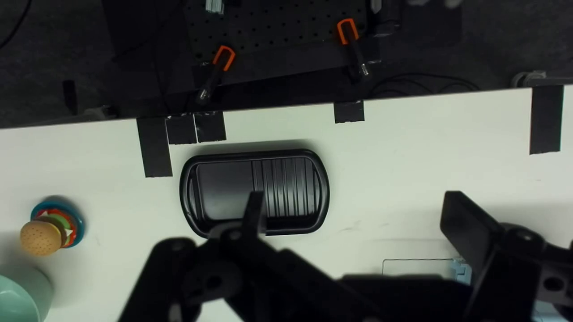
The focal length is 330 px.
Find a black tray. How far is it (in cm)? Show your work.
Pixel: (285, 172)
Endpoints: (180, 198), (329, 189)
Apparent span = sqrt((329 - 180)^2 + (198 - 189)^2) = 149 px
Physical span: about 26.1 cm
Distance = focal length * physical span / apparent span = 330 * 26.1 / 149 = 57.8 cm
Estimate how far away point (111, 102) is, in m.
1.39
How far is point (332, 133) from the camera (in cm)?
56.2
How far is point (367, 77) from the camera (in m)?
0.53
